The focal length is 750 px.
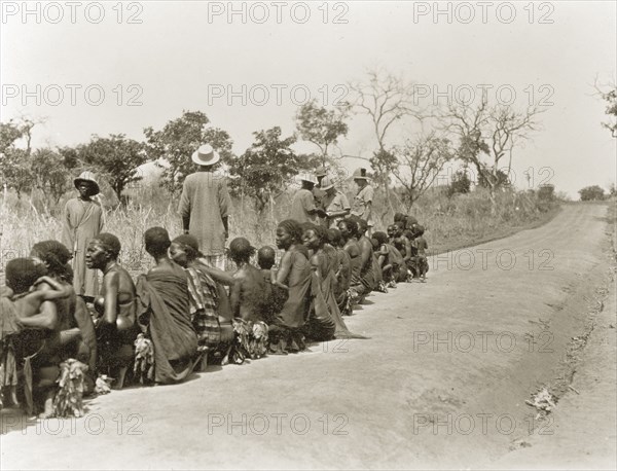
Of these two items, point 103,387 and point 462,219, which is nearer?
point 103,387

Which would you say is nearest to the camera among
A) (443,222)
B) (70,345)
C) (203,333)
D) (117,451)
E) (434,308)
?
(117,451)

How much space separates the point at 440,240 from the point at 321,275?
1703 centimetres

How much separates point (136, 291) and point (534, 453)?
3.41 metres

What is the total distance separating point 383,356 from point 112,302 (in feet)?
9.41

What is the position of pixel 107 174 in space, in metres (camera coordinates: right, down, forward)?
(-5.97, -1.82, 22.17)

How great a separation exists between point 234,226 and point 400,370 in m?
9.28

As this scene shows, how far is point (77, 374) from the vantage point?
5270 mm

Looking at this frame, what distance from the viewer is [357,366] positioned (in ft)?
22.7

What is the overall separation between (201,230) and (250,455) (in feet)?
14.9

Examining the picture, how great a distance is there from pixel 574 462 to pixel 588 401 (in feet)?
7.21

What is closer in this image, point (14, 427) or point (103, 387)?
point (14, 427)

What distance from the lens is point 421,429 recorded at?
5.72 m

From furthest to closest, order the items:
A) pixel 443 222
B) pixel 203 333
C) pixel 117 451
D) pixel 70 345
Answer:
pixel 443 222
pixel 203 333
pixel 70 345
pixel 117 451

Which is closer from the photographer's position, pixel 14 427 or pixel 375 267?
pixel 14 427

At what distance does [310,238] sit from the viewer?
8.76 meters

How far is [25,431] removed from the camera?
4863 mm

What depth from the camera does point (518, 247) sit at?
23.2 m

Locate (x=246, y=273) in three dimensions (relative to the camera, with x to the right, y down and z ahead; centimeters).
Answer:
(-62, 37, 738)

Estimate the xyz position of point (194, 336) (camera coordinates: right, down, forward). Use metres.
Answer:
(-0.97, 0.87, 6.38)

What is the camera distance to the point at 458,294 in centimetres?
1236

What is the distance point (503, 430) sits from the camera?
643 cm

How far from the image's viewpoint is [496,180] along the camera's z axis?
45.0 metres
